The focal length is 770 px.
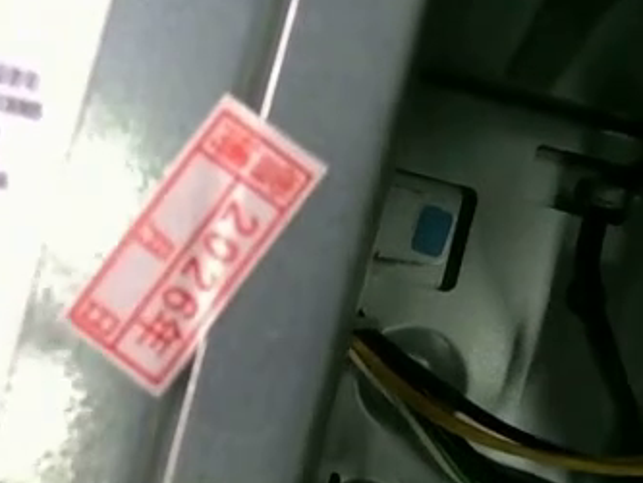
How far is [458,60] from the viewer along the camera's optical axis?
180 mm

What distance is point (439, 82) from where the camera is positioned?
19.8cm

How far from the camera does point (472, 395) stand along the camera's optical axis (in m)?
0.19

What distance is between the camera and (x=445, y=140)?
0.646 ft

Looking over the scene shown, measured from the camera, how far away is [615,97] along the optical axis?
6.90 inches

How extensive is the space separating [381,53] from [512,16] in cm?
11.6

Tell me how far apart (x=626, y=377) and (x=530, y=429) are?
0.03 meters

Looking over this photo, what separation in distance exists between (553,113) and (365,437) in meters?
0.10

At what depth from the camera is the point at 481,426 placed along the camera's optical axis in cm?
15.1

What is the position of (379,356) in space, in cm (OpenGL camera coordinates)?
(1.3, -2.5, -16.4)

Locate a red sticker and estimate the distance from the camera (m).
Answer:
(197, 248), 0.041 m

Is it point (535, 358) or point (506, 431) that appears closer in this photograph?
point (506, 431)

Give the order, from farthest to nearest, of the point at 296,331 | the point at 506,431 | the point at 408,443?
the point at 408,443
the point at 506,431
the point at 296,331

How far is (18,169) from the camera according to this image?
0.04m

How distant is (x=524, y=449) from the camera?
0.471 feet

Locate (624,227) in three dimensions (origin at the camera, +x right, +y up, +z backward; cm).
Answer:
(7.7, 0.4, -19.2)

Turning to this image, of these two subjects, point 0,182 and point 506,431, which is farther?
point 506,431
